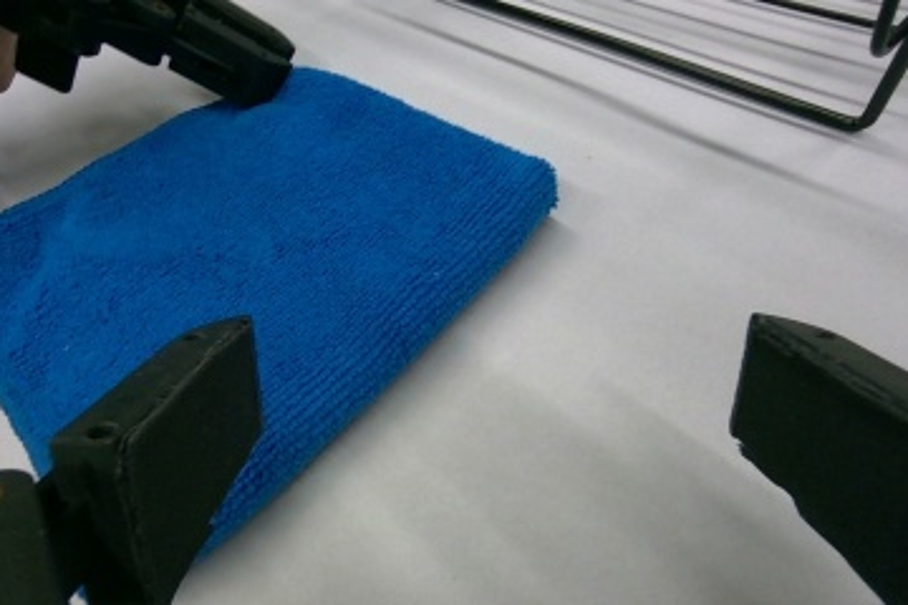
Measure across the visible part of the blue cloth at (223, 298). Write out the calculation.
Actual size ~ 14.0 cm
Endpoints: (20, 434), (468, 134)
Size in pixels = sqrt((468 - 20)**2 + (434 - 134)**2) = 539 px
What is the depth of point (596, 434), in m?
0.13
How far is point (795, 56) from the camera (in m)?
0.19
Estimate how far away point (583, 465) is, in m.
0.12
